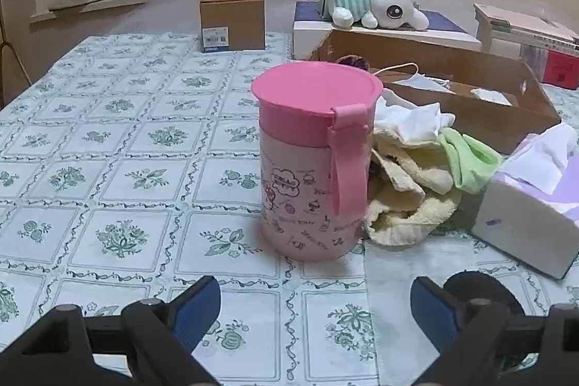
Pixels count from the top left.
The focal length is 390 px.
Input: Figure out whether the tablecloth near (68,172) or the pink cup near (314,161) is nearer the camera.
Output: pink cup
